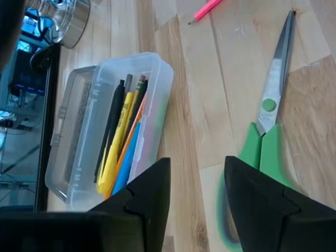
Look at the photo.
Q: Give me the range from the camera to the green-handled scissors at x=269, y=118. A rough figure will do.
A: 19 cm
Q: Between pixel x=333, y=139 and pixel x=25, y=41, what's closest to the camera?
A: pixel x=333, y=139
Q: Is pixel x=192, y=151 set back farther from the camera than pixel x=262, y=55? Answer yes or no.
A: yes
